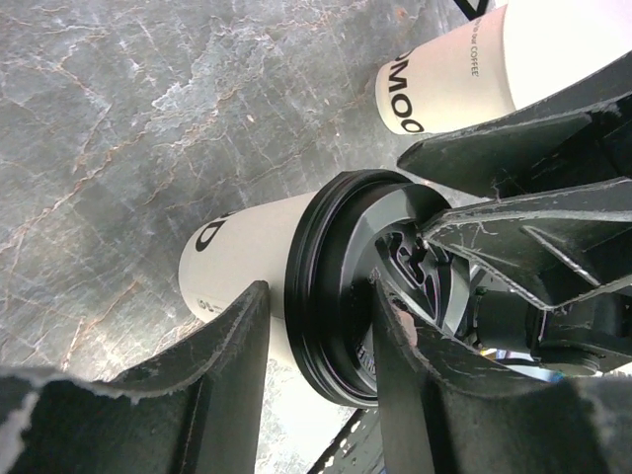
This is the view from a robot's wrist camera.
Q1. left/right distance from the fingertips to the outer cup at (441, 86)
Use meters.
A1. right 0.087 meters

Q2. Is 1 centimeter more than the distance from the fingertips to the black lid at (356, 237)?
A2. no

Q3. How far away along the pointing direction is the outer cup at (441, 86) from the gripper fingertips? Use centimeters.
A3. 19.7 centimeters

